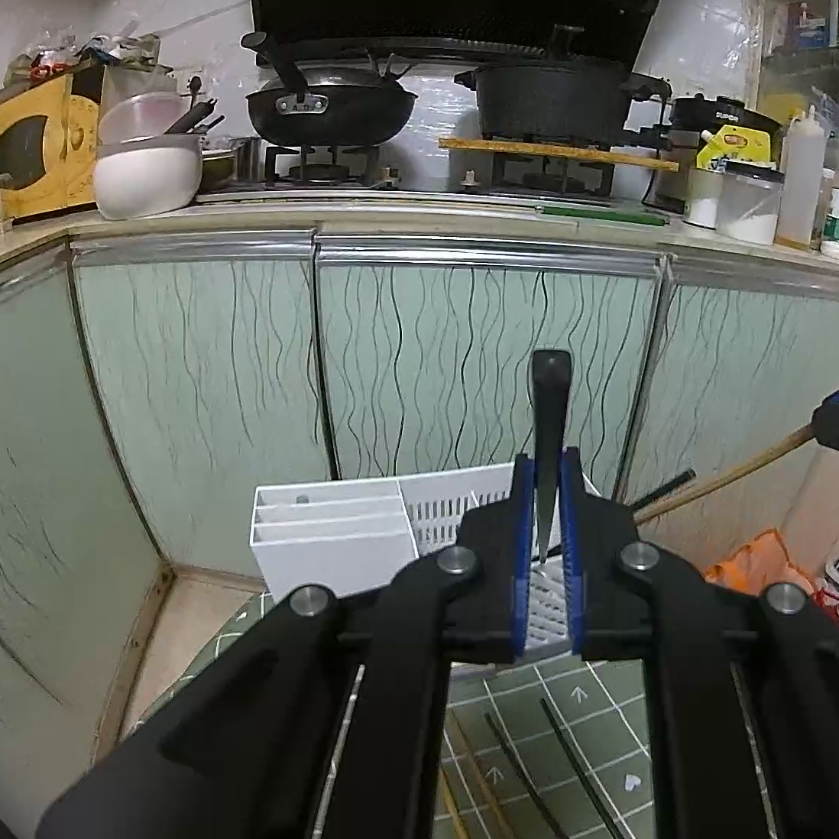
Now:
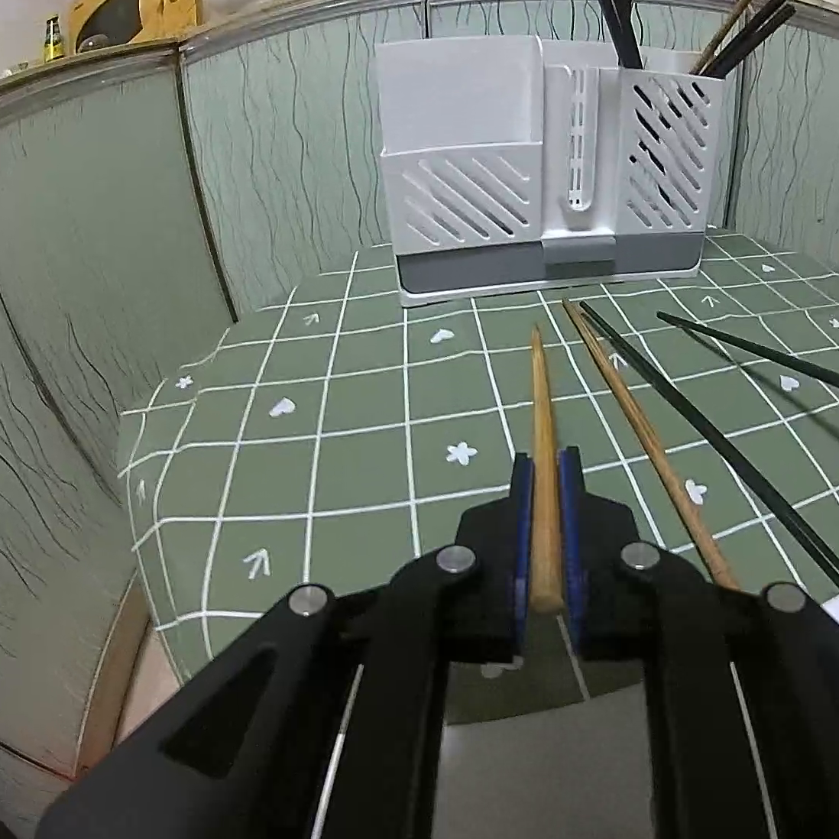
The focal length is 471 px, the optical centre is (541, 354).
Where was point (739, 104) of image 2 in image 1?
[642, 375]
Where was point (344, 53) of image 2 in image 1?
[232, 303]
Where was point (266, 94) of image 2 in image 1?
[157, 327]
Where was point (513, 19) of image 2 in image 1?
[406, 287]
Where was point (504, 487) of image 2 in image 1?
out of view
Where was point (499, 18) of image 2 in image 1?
[392, 285]
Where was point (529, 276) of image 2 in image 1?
hidden
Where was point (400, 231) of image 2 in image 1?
hidden
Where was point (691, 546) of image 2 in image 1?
out of view
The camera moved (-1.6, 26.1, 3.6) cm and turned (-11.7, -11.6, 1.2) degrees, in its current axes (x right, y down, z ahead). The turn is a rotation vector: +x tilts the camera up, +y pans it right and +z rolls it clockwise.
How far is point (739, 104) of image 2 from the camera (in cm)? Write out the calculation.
In image 1: (642, 375)
Lens distortion: too large to triangulate
Depth ≈ 57.0 cm
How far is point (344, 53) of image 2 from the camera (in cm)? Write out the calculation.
In image 1: (232, 303)
Lens distortion: too large to triangulate
Depth ≈ 53.3 cm
